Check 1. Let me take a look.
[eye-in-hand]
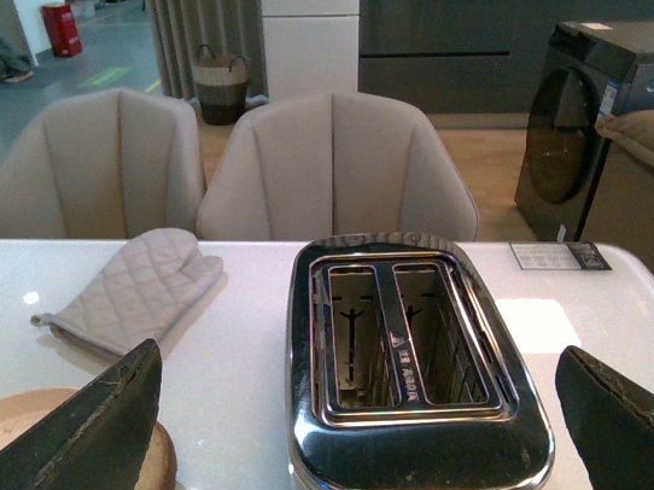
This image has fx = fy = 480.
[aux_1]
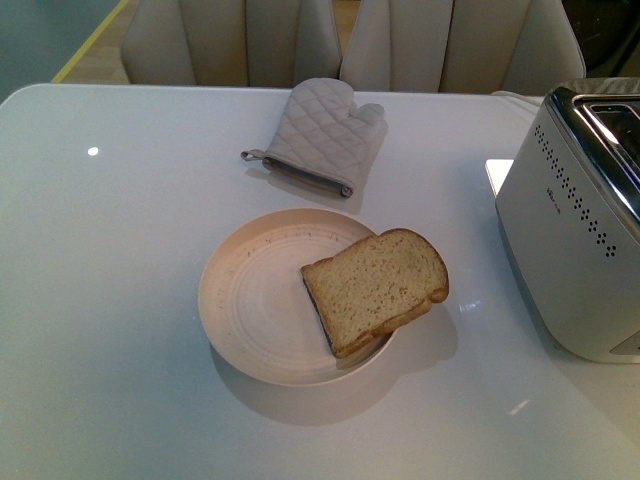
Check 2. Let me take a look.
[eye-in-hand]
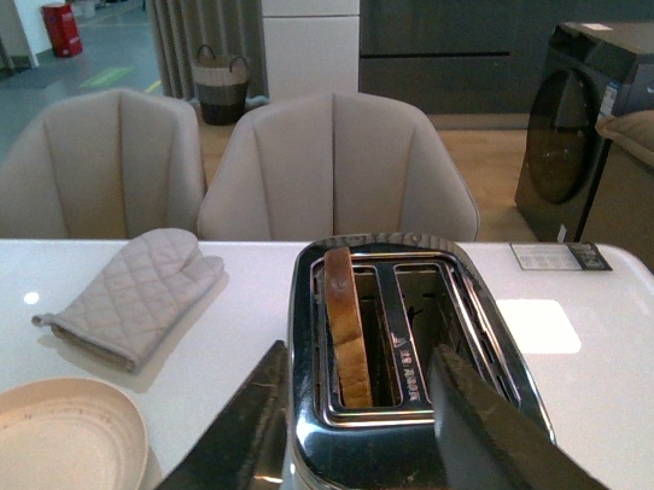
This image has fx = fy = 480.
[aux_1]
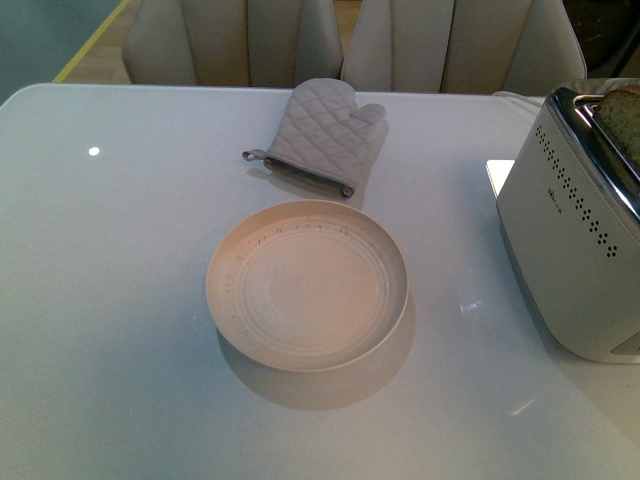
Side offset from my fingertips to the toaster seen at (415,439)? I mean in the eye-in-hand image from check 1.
Right: 45 millimetres.
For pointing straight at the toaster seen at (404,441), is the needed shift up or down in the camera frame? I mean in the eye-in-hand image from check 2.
Down.
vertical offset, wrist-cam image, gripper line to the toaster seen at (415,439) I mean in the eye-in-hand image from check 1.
Down: 151 millimetres.
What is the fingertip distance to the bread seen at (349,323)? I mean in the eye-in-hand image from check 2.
About 199 millimetres.
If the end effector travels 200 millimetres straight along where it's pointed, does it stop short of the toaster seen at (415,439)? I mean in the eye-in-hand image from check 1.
No.
